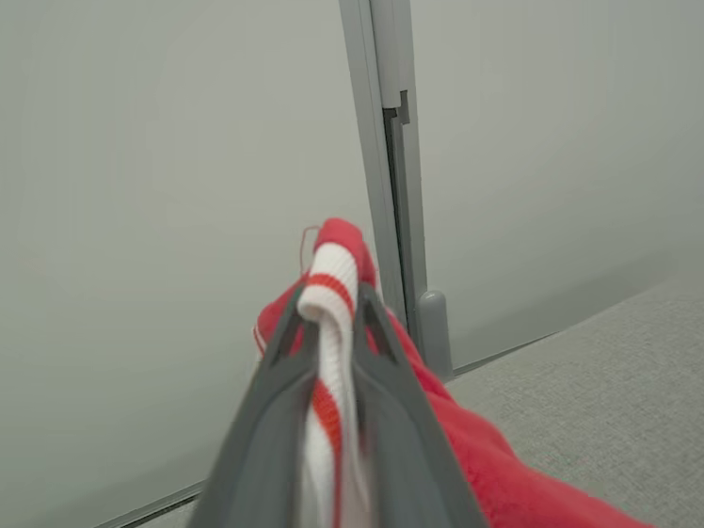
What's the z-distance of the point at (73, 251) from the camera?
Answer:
41.5 centimeters
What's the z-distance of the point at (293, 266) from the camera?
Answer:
49.6 centimeters
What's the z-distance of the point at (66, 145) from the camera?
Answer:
37.5 centimeters
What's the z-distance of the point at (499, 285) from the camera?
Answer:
61.4 centimeters
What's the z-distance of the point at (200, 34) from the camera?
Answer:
37.1 centimeters
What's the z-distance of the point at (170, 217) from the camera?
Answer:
43.0 centimeters
